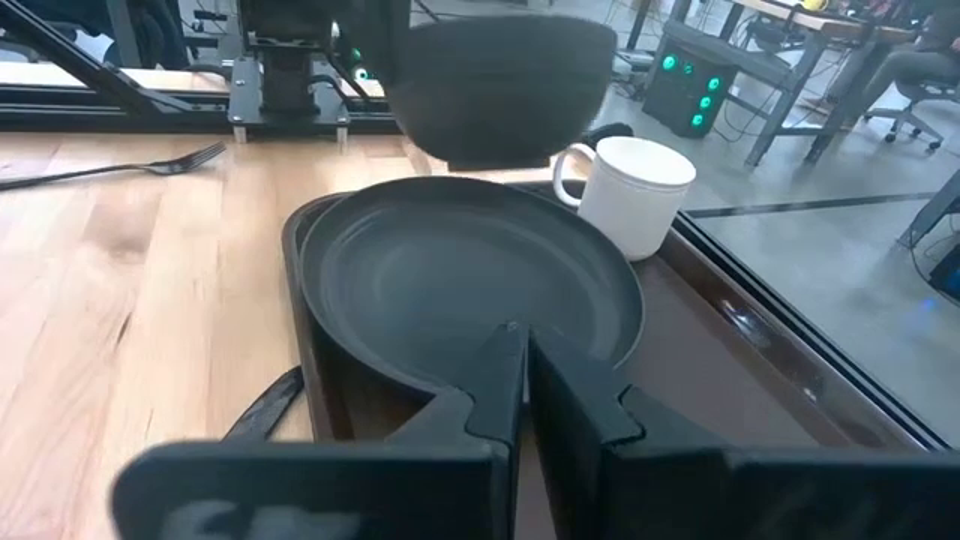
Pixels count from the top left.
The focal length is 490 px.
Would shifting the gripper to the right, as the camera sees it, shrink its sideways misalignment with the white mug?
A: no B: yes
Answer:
B
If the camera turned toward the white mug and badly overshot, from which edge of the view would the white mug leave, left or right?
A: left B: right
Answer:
A
